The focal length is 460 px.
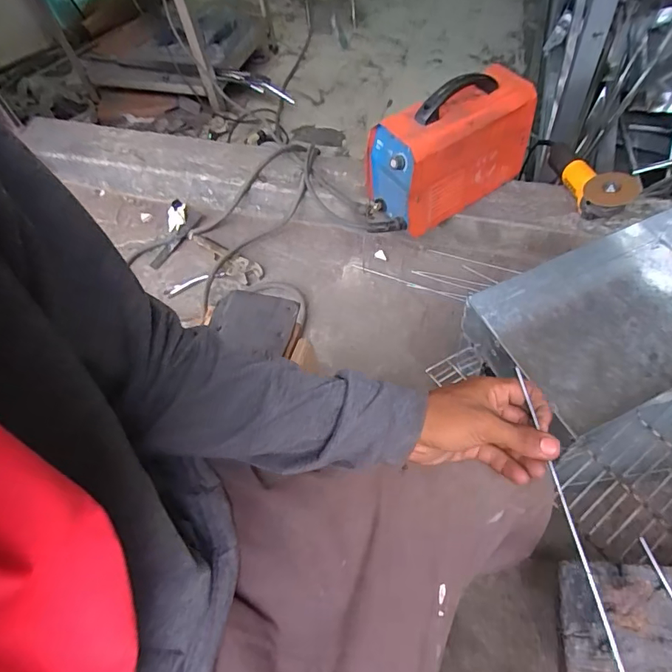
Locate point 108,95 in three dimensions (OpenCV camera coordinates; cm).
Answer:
(-94.0, -101.3, 204.0)

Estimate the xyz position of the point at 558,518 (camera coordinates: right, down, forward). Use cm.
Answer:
(34.5, 28.1, 67.0)

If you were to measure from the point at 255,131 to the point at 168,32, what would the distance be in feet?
1.826

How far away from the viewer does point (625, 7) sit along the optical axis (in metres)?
1.306

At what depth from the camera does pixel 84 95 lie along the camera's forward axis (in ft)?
6.756

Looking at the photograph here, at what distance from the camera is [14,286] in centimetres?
22.6

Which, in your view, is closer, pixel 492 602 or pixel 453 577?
pixel 453 577

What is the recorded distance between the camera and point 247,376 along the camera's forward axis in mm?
364

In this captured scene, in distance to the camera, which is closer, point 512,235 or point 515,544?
point 515,544

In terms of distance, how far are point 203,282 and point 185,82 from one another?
3.799 ft

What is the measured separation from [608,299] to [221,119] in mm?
1719

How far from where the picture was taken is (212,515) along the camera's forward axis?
0.394 metres

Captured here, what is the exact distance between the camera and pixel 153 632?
32.1cm

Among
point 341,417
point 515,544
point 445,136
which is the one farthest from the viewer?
point 445,136

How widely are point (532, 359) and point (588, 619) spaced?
0.322m

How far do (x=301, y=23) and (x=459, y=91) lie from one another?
6.572 ft

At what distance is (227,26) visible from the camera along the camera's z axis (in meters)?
1.948

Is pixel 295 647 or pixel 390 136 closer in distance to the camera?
pixel 295 647

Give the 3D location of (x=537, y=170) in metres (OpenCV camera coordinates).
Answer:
(0.620, -0.505, 1.345)

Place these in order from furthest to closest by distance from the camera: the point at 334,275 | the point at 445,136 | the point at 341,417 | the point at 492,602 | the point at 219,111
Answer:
the point at 219,111
the point at 334,275
the point at 445,136
the point at 492,602
the point at 341,417

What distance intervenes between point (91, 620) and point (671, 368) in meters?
0.633

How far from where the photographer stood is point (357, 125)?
187.5cm

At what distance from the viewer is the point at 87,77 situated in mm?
2051
